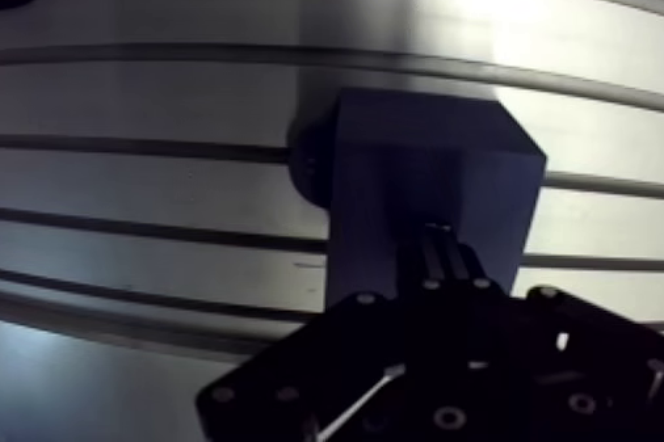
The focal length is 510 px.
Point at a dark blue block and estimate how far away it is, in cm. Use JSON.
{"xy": [440, 161], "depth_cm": 16.7}
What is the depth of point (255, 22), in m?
0.213
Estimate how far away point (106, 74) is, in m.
0.225
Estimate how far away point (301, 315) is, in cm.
29.3
